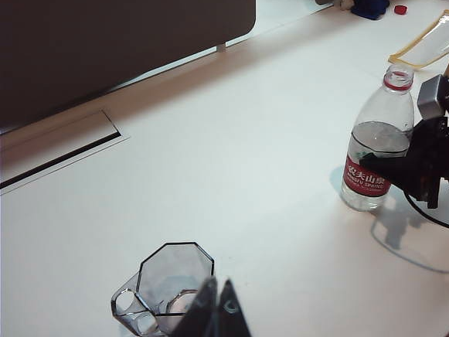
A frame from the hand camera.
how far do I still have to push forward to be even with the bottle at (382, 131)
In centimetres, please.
31.9 centimetres
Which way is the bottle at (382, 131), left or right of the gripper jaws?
right
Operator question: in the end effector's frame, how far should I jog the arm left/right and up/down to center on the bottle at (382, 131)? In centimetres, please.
16.0 centimetres right / 10.4 centimetres down
